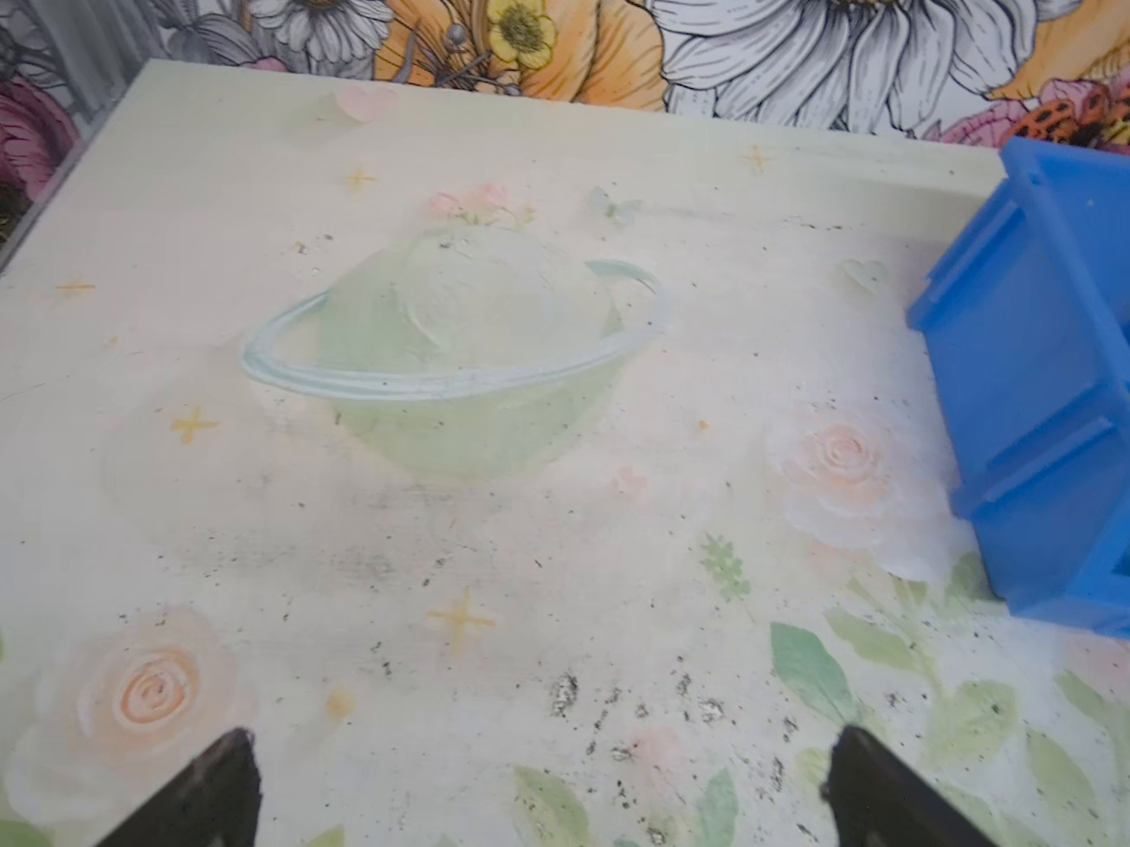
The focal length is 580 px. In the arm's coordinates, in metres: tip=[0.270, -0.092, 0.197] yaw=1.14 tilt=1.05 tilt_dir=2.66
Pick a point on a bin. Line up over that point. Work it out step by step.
Bin: at (1031, 358)
Going straight down, the gripper lands at: (509, 821)
Error right in the image ~ 0.264 m
Error up in the image ~ 0.186 m
Image right, in the arm's axes = (cos(yaw), sin(yaw)) = (cos(1.14), sin(1.14)) = (0.418, 0.909)
Image up, in the arm's axes = (-sin(yaw), cos(yaw)) = (-0.909, 0.418)
Move = error right * image right + error up * image up = 0.264 * (0.418, 0.909) + 0.186 * (-0.909, 0.418) = (-0.059, 0.318) m
New position = tip + move = (0.270, -0.092) + (-0.059, 0.318) = (0.211, 0.226) m
Distance to move = sqrt((-0.059)**2 + 0.318**2) = 0.323 m
Already lined up (within 0.02 m)? 0.323 >= 0.02, so no
